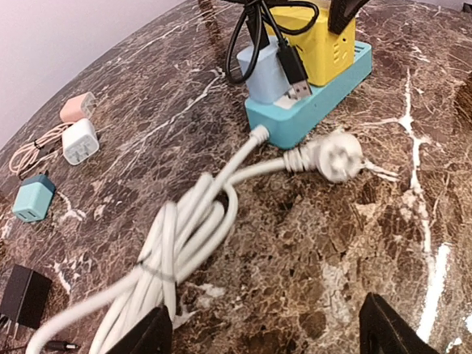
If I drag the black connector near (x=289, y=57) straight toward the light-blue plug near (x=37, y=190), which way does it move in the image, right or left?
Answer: left
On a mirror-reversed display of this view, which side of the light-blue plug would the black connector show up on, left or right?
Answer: left
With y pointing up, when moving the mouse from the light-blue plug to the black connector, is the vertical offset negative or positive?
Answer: positive
